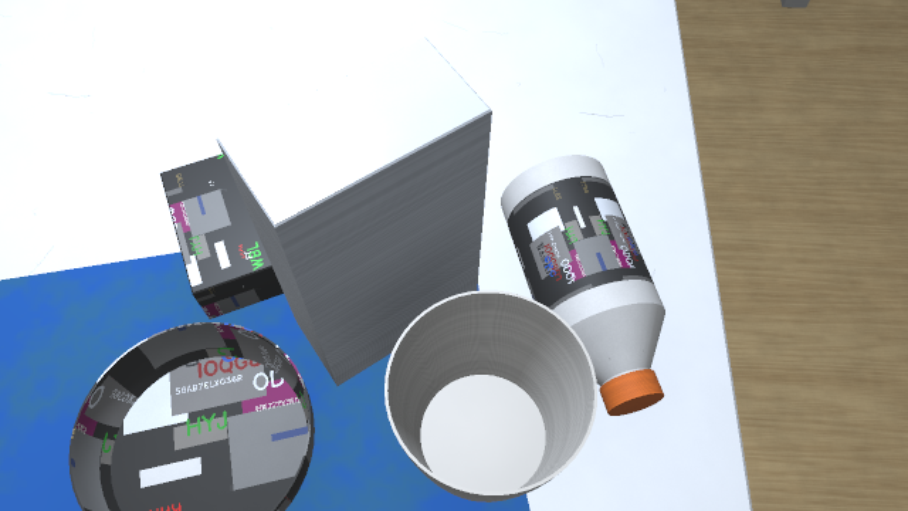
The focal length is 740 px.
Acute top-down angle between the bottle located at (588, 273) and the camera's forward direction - 16 degrees
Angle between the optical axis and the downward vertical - 29 degrees
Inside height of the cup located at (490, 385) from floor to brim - 8 cm
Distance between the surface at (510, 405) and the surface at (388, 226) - 14 cm
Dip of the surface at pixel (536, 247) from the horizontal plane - 56 degrees
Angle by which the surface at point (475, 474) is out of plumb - 90 degrees
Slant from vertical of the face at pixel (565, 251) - 62 degrees
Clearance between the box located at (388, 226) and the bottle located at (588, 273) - 3 cm
